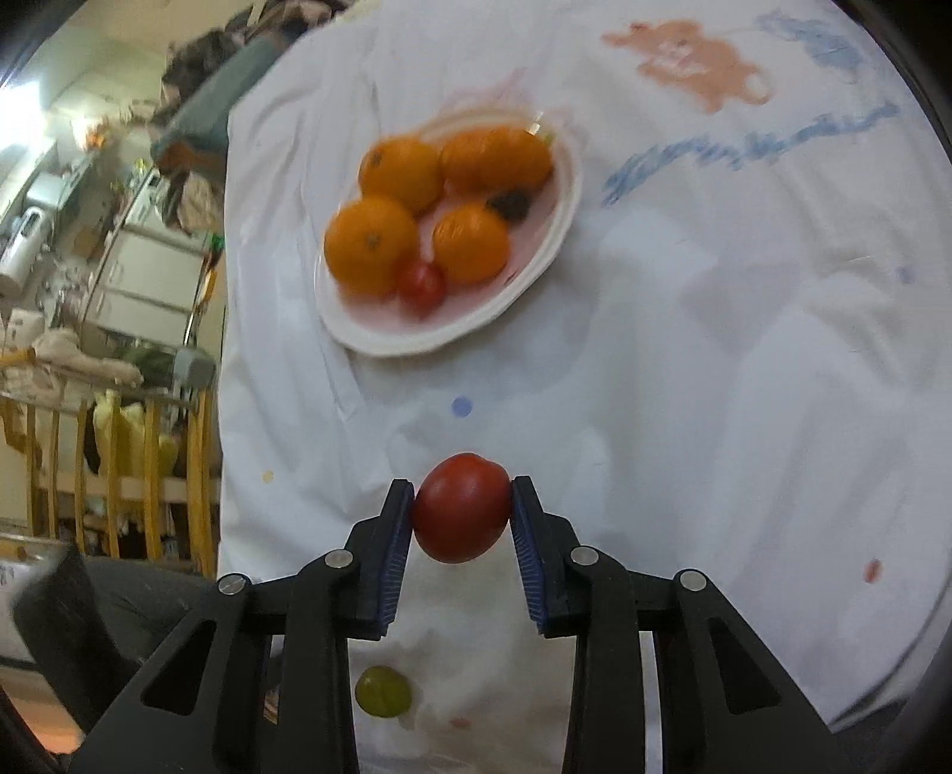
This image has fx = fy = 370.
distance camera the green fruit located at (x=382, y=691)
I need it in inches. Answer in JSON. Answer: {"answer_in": 5.8}
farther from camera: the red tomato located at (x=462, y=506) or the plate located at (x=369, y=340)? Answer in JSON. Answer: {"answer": "plate"}
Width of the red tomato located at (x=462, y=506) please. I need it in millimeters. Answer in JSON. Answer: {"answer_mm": 32}
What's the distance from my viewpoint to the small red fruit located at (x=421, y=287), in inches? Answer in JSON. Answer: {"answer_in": 7.9}
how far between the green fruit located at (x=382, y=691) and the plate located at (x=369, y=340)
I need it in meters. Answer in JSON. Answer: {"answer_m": 0.202}
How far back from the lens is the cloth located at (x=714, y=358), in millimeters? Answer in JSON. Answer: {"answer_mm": 123}
